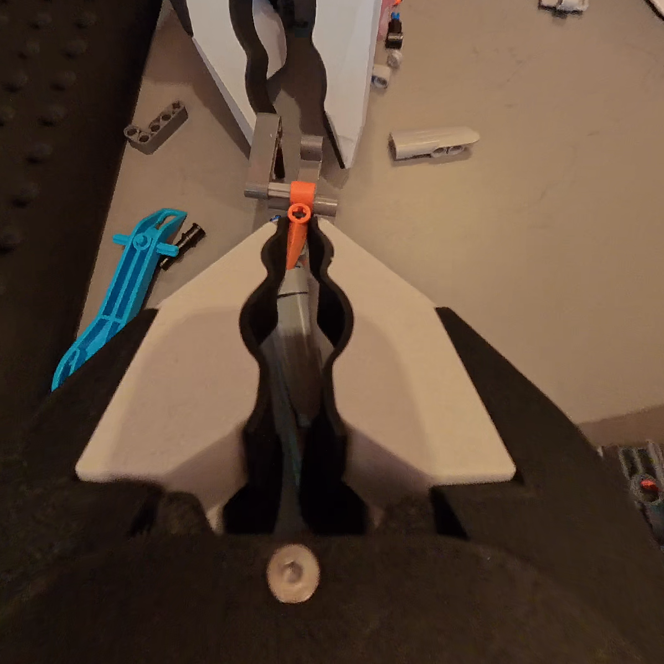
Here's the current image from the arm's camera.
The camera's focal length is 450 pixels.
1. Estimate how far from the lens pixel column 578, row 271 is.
Roughly 188mm.
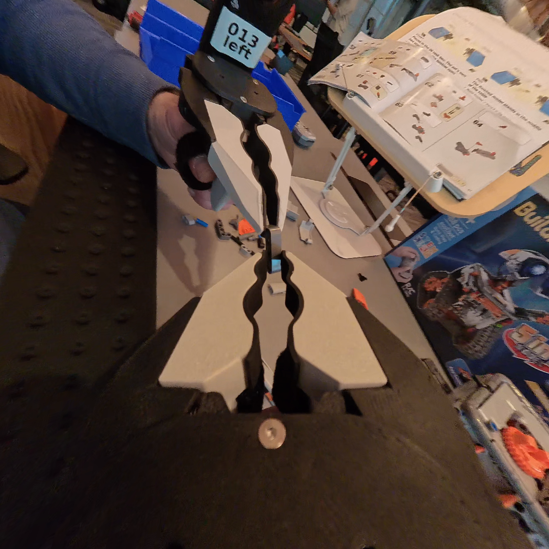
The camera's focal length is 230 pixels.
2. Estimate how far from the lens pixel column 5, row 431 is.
Roughly 125mm.
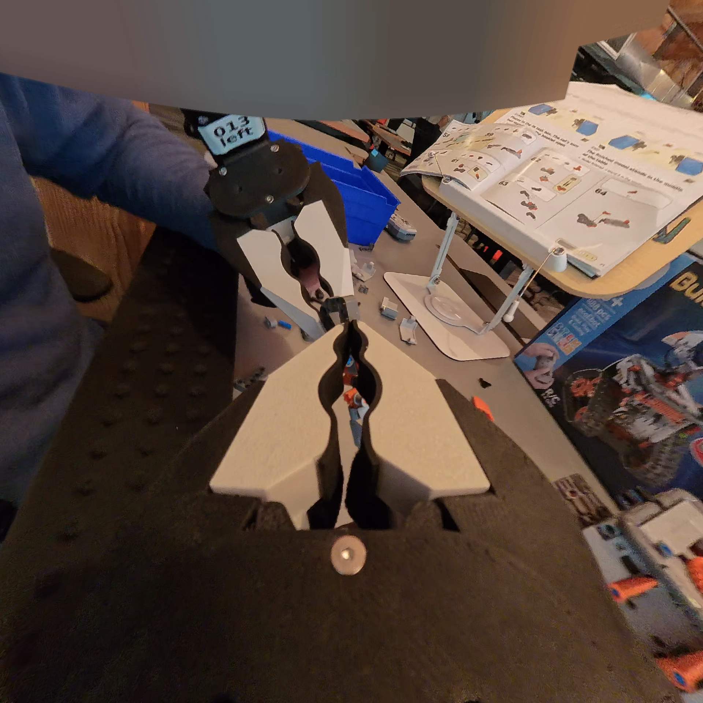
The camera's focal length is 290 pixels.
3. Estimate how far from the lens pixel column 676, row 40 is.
Roughly 4263mm.
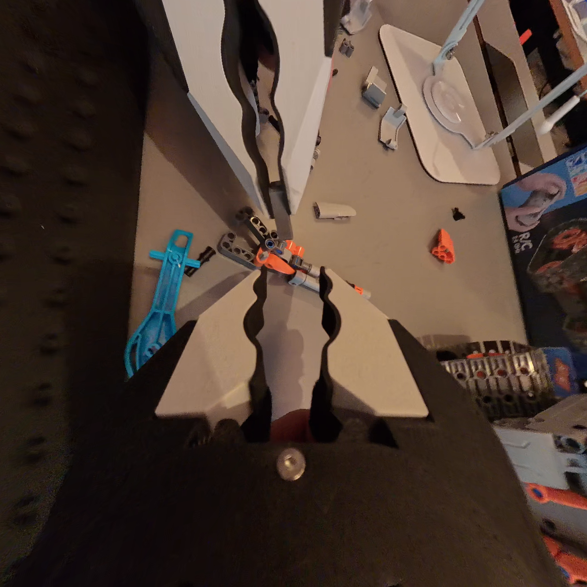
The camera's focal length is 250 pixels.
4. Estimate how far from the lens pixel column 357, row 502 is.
Roughly 44mm.
